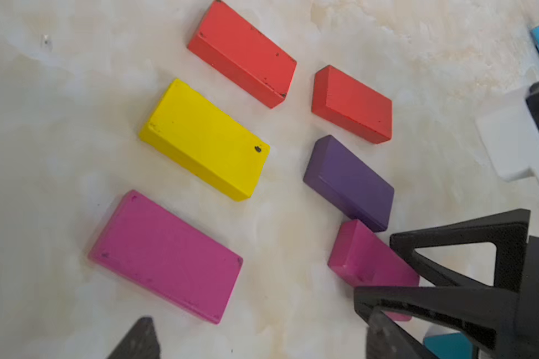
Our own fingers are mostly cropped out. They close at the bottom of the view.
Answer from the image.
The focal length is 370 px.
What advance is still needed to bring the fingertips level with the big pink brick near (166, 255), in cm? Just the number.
5.4
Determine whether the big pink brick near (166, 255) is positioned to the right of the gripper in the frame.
nope
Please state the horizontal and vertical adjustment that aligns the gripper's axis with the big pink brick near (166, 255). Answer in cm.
left by 4.1 / down by 2.6
